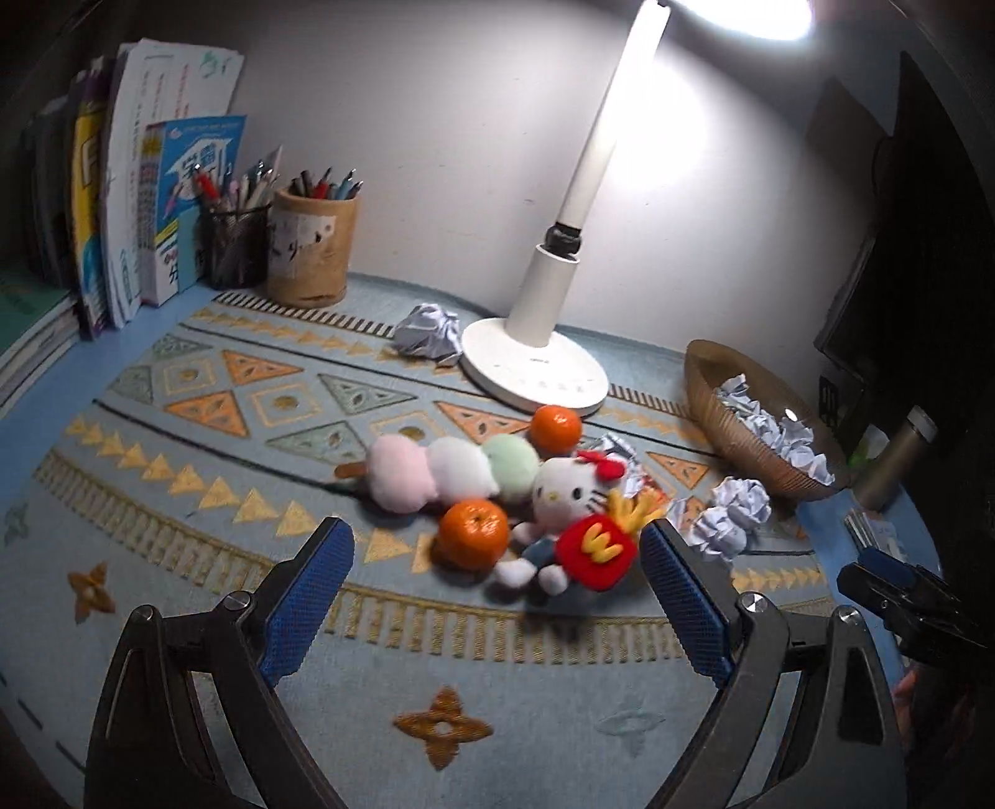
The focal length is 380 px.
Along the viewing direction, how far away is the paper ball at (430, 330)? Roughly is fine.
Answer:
32 centimetres.
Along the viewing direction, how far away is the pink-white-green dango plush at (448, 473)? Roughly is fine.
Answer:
22 centimetres.
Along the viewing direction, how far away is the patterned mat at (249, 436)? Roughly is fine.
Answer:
22 centimetres.
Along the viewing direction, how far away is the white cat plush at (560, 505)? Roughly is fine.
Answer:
20 centimetres.
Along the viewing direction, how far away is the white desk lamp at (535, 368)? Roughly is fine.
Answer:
36 centimetres.
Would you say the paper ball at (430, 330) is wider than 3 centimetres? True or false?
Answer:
True.
